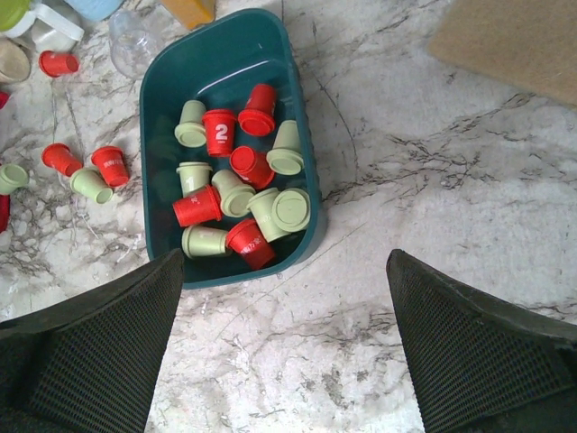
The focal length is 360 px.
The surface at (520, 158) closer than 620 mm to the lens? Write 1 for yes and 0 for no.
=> 1
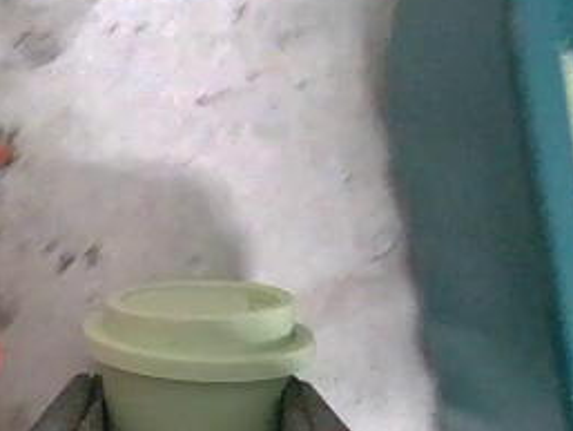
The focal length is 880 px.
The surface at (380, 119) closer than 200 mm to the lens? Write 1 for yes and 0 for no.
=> 1
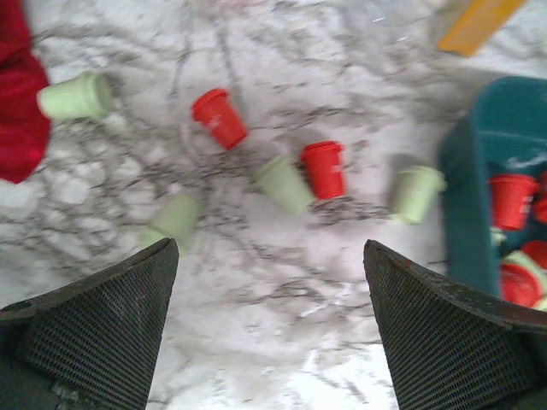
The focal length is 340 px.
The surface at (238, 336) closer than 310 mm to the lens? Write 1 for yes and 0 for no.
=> 1
